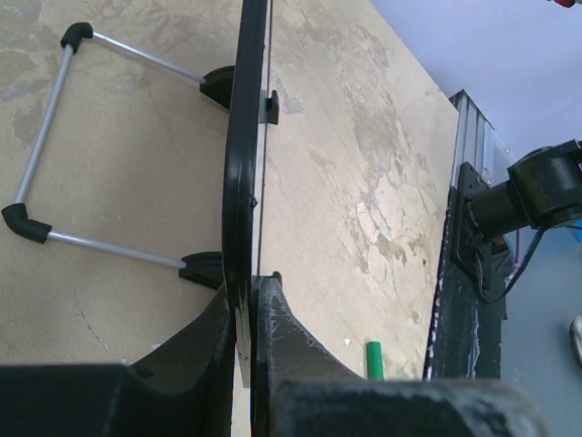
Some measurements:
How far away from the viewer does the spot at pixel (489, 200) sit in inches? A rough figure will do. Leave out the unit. 22
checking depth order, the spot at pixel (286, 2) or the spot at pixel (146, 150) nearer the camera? spot at pixel (146, 150)
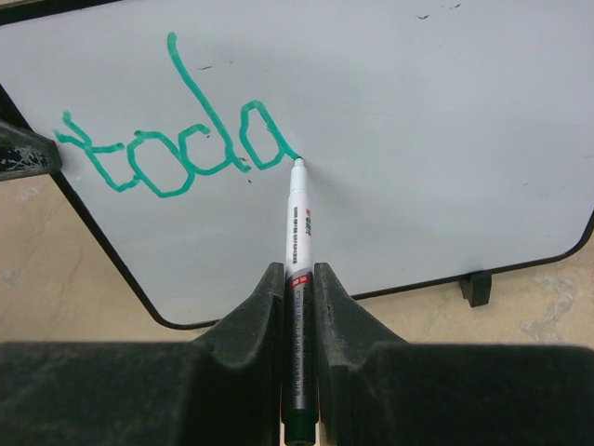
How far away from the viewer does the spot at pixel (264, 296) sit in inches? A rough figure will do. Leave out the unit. 4
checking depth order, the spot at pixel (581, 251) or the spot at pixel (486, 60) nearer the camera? spot at pixel (486, 60)
